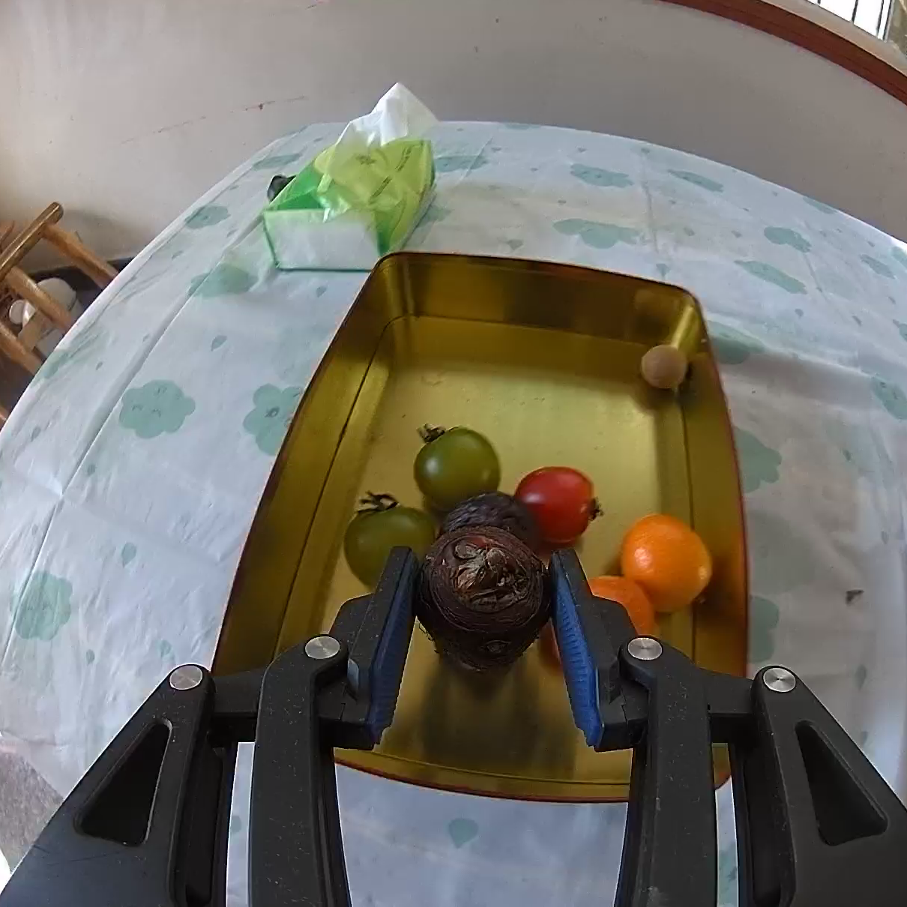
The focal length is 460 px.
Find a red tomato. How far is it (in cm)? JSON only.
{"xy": [555, 501], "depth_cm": 18.1}
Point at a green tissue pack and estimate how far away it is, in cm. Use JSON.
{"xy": [359, 195], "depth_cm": 27.3}
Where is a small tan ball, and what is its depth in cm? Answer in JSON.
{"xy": [663, 366], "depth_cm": 23.3}
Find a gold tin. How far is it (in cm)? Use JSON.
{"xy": [328, 412], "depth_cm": 20.7}
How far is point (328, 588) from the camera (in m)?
0.18
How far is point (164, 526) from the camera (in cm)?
19.9
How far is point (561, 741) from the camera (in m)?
0.15
